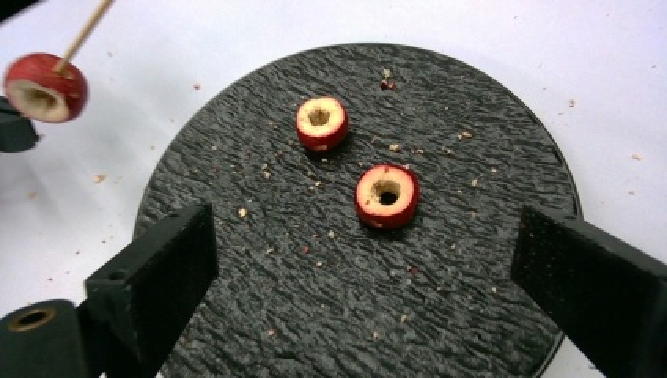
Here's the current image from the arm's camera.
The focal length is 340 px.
* **the plate at pixel (x=315, y=314) range from camera:** 5.9 inches
